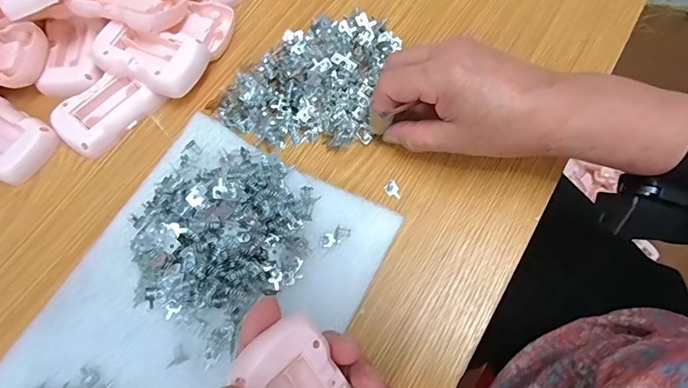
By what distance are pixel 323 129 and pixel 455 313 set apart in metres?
0.17

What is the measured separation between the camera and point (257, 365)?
210 mm

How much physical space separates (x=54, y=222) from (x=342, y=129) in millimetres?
232

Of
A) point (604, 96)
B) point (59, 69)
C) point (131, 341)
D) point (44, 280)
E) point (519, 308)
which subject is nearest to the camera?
point (604, 96)

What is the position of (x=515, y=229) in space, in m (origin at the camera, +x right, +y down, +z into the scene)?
(0.129, 0.026, 0.308)

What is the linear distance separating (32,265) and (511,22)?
447 mm

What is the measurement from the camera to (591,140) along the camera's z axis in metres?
0.25

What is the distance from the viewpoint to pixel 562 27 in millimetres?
373

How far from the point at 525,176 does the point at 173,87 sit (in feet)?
0.94

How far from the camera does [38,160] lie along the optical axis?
1.084 feet

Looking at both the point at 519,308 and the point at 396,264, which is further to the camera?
the point at 519,308

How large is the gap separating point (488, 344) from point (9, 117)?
0.59 meters

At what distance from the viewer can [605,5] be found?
38.0 centimetres

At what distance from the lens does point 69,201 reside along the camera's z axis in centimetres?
32.5

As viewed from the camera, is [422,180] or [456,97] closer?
[456,97]

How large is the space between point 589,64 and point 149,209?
0.39 metres

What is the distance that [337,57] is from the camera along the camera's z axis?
1.104 feet

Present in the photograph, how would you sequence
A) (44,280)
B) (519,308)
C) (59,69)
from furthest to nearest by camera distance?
(519,308), (59,69), (44,280)

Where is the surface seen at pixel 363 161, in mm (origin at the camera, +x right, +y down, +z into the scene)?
(16, -26, 331)

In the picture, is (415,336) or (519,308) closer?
(415,336)

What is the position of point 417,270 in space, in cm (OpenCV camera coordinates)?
(5.3, 5.5, 29.9)

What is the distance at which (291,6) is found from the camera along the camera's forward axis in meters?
0.39

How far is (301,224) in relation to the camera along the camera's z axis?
296 mm
